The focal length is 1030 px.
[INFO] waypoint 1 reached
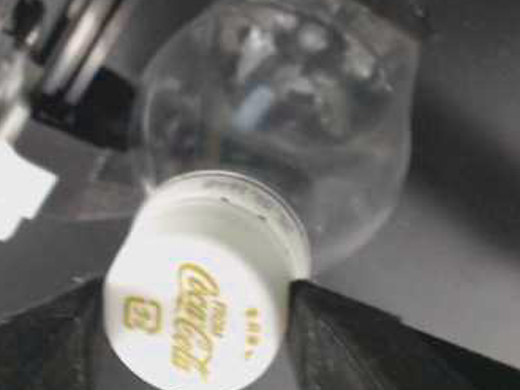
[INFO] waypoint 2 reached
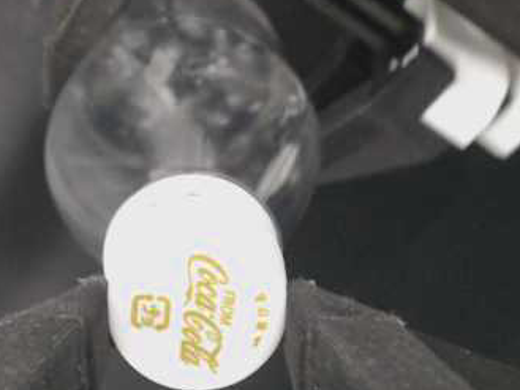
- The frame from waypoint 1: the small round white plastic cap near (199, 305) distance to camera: 15.7 centimeters
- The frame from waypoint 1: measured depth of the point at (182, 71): 22.3 centimeters
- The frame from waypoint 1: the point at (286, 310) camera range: 16.0 centimeters
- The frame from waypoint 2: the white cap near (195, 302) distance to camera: 15.8 centimeters
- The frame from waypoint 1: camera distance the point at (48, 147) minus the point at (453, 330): -11.7 centimeters
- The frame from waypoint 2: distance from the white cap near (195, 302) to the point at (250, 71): 7.9 centimeters
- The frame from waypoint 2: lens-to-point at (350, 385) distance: 12.0 centimeters
